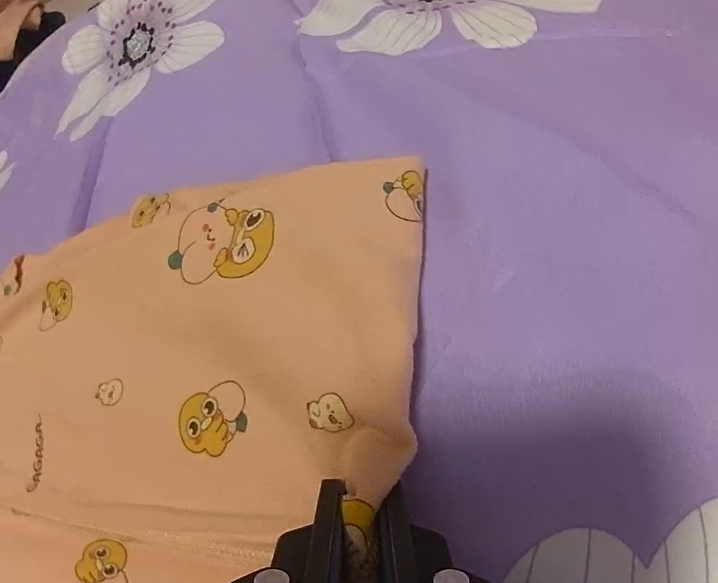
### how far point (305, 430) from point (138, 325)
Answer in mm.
87

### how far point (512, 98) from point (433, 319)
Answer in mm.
124

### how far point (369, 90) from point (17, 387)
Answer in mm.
223

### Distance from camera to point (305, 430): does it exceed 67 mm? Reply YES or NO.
YES.

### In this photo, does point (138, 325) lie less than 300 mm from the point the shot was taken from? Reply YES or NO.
YES.

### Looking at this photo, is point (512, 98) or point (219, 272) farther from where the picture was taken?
point (512, 98)

